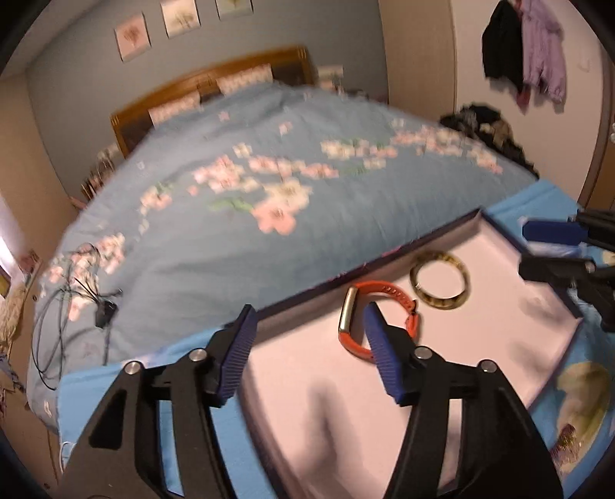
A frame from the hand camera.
In this photo, does the spot at (385,97) lie less than 300 centimeters from the point the shot was taken from? Answer: Yes.
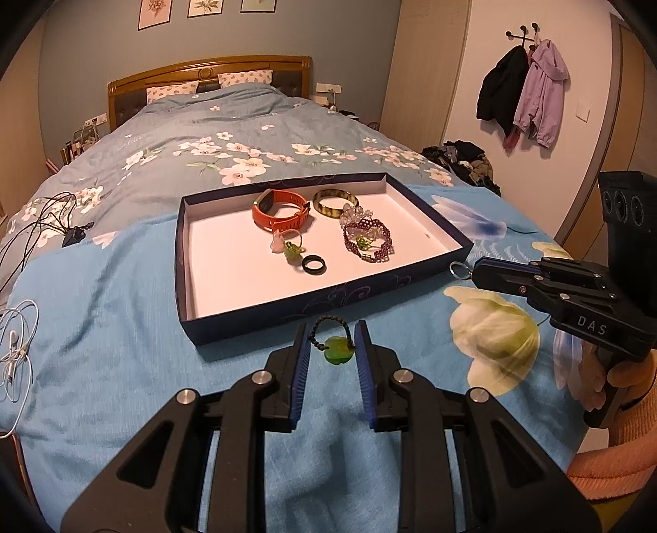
In this photo, does the spot at (235,239) lie less than 11 centimeters from the point the shot was taken from? Answer: No.
